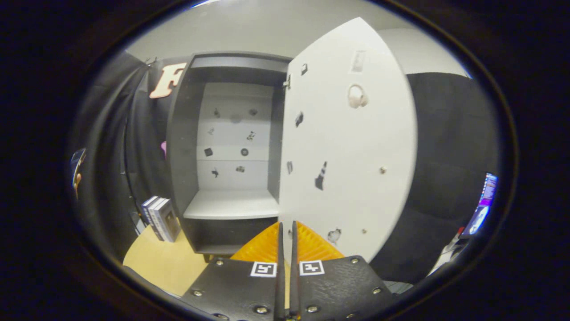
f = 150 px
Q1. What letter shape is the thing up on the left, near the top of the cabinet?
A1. It's shaped like a capital F.

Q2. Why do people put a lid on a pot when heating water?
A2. It keeps heat and steam in, so the water boils sooner.

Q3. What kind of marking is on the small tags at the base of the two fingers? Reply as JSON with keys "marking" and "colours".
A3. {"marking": "square fiducial-style pattern", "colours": ["black", "white"]}

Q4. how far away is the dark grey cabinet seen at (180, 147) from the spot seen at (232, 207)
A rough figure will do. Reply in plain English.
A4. I'd say 30 centimetres.

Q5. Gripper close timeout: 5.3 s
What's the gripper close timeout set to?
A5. 5.3 s

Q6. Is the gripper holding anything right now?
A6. No, I can't see anything held between the fingers.

